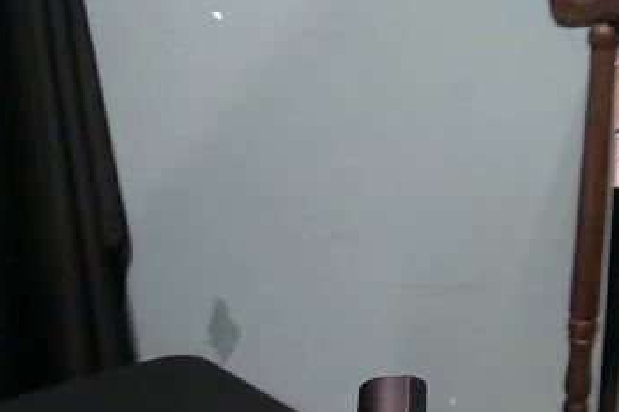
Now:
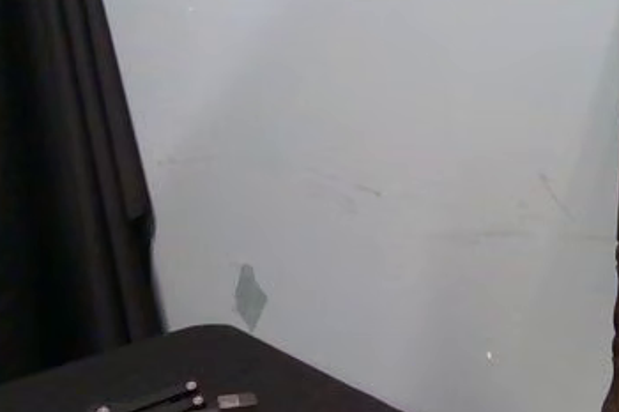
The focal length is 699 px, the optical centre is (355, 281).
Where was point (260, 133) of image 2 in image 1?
[241, 175]
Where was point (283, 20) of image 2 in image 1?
[268, 71]
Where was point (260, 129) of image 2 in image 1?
[241, 172]
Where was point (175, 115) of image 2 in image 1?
[158, 151]
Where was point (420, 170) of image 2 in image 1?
[393, 223]
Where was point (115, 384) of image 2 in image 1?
out of view
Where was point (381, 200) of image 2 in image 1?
[355, 248]
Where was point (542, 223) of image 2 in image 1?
[505, 281]
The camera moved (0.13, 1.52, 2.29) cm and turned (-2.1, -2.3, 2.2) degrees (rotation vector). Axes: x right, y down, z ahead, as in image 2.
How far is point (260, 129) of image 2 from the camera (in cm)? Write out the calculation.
In image 1: (241, 172)
Lens distortion: small
With the camera's turn undone = (241, 172) rotated by (2.1, 2.3, -2.2) degrees = (264, 150)
Disparity in y = 150 - 129 = 21 px
Pixels from centre = 150 - 281 = -131 px
Depth = (focal length × move down - pixels from centre × move ahead) / disparity = (699 × 1.52 - (-131) × 2.29) / 21 = (1062.48 - (-299.99)) / 21 = 1362.47 / 21 = 64.9 cm
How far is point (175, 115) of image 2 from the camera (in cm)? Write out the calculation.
In image 1: (158, 151)
Lens distortion: small
With the camera's turn undone = (158, 151) rotated by (2.1, 2.3, -2.2) degrees = (181, 133)
Disparity in y = 133 - 115 = 18 px
Pixels from centre = 133 - 281 = -148 px
Depth = (focal length × move down - pixels from centre × move ahead) / disparity = (699 × 1.52 - (-148) × 2.29) / 18 = (1062.48 - (-338.92)) / 18 = 1401.4 / 18 = 77.9 cm
